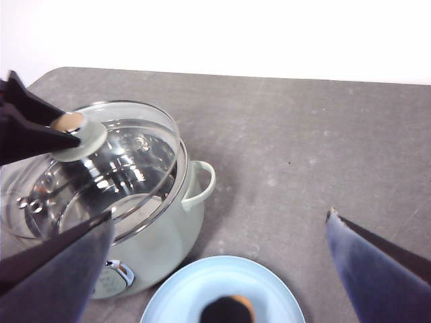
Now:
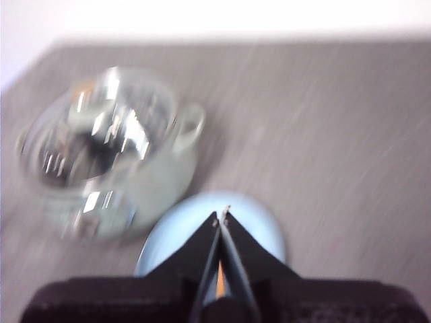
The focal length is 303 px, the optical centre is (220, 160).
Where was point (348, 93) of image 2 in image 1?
[366, 141]
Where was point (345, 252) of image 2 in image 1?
out of view
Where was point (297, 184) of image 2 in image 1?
[317, 245]
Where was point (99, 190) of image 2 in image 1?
hidden
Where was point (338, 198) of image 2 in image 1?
hidden
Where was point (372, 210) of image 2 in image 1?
hidden
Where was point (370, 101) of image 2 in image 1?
[390, 152]
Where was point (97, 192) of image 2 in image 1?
hidden
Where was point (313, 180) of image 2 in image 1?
hidden
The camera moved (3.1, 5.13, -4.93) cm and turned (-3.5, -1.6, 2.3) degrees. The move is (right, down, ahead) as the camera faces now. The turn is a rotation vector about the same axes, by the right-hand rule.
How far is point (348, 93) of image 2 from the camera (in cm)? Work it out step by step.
Match in image 1: (366, 141)
Lens distortion: small
Without the rotation = (366, 141) rotated by (3.5, 1.6, -2.3) degrees = (376, 116)
Shift in x = 376 - 348 = 28 px
Pixels from centre = 376 - 220 = 156 px
Depth = (focal length · move right - pixels from centre · move ahead) / shift = (303 · 3.1 - 156 · (-4.93)) / 28 = (939.3 - (-769.08)) / 28 = 1708.38 / 28 = 61.0 cm
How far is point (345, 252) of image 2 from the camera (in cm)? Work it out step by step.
Match in image 1: out of view, so can't triangulate
Depth by eye ≈ 40.6 cm
